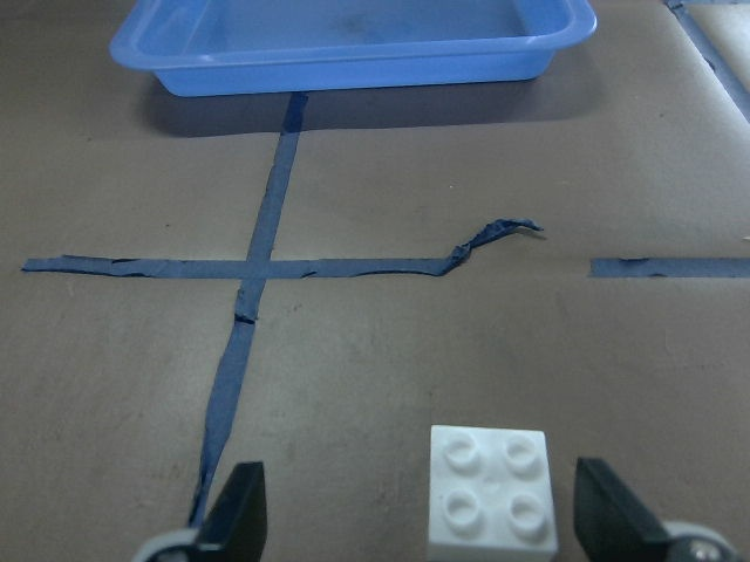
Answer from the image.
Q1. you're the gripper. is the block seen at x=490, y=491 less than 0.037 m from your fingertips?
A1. Yes.

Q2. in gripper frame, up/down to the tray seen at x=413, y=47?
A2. 0.161 m up.

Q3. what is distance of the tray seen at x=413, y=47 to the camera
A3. 0.272 m.

